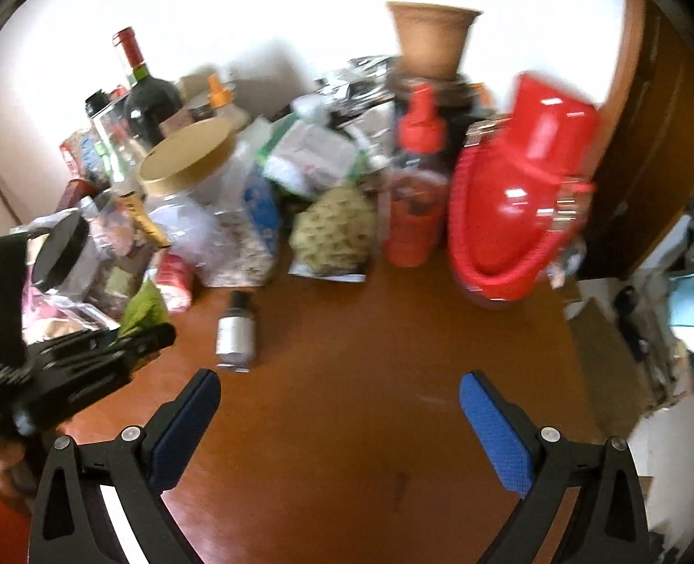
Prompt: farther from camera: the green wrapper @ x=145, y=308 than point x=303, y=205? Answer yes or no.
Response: No

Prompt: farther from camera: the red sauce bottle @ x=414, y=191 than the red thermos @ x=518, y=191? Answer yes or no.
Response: Yes

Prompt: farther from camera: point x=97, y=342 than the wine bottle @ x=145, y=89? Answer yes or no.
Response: No

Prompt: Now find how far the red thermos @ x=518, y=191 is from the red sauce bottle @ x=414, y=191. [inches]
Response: 3.3 inches

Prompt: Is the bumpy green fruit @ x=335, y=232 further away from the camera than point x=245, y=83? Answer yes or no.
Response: No

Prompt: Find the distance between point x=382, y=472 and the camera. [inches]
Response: 7.3 inches

